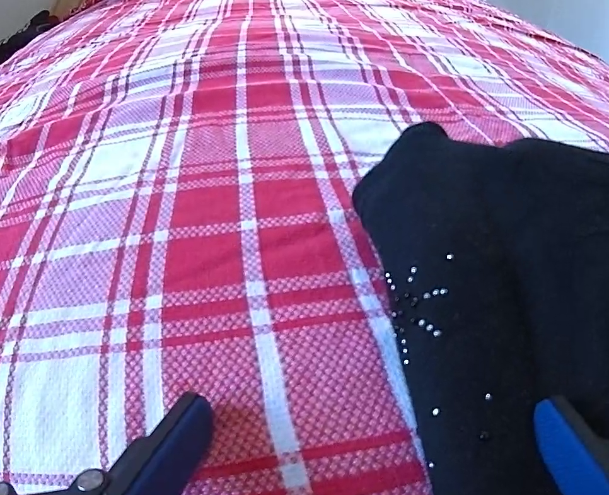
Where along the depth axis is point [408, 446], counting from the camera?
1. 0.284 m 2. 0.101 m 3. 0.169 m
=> 2. 0.101 m
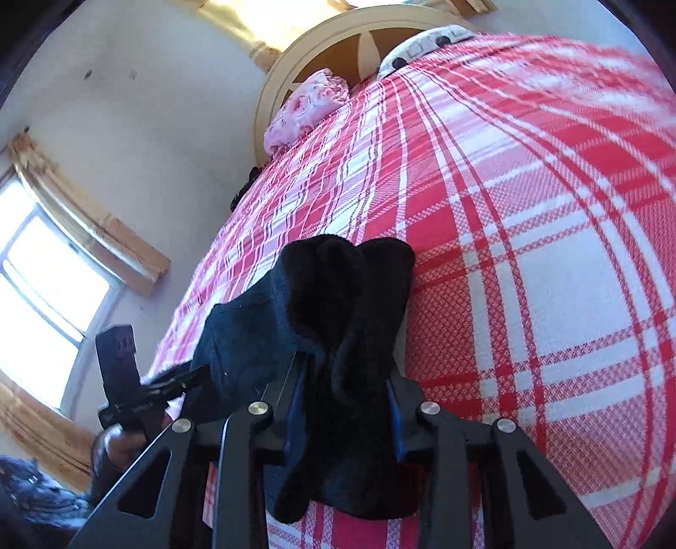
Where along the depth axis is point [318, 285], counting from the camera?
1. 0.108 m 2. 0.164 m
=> 1. 0.108 m
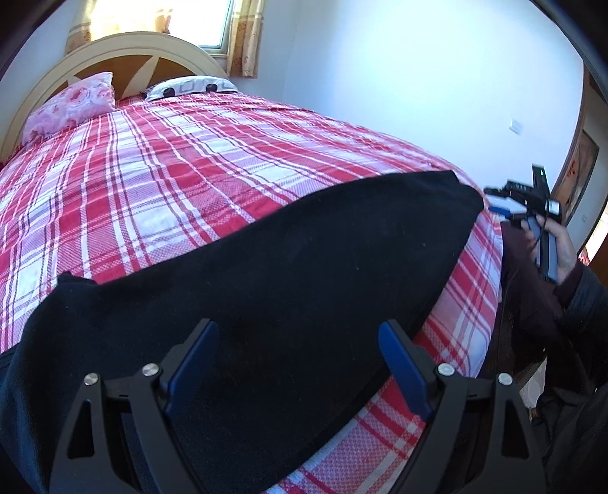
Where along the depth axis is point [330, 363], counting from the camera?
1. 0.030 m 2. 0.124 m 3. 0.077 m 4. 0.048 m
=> 2. 0.124 m
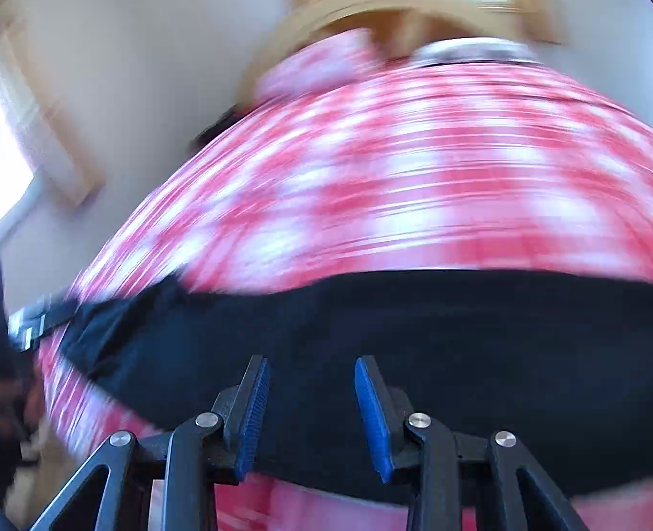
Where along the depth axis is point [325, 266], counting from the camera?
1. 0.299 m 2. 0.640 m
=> 1. 0.299 m
